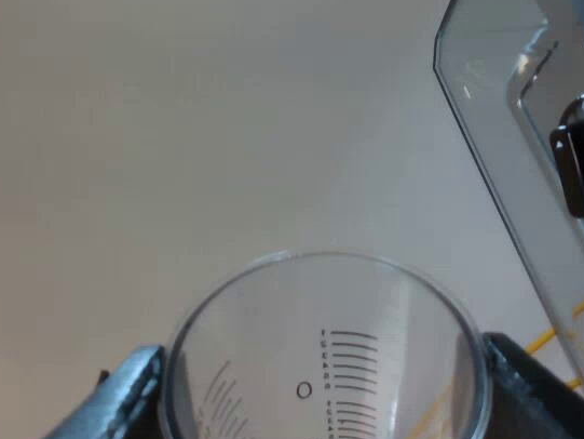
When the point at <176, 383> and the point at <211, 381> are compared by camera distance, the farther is the point at <211, 381>.
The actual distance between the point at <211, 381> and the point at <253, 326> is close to 1.5 cm.
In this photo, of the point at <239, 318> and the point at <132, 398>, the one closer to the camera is the point at <132, 398>.
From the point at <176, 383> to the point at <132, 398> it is 1.4 cm.
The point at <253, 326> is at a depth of 13.7 cm.
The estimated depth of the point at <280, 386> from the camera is 14.5 cm.
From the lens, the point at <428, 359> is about 13.5 cm away.
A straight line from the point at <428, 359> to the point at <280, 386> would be 3.3 cm long.
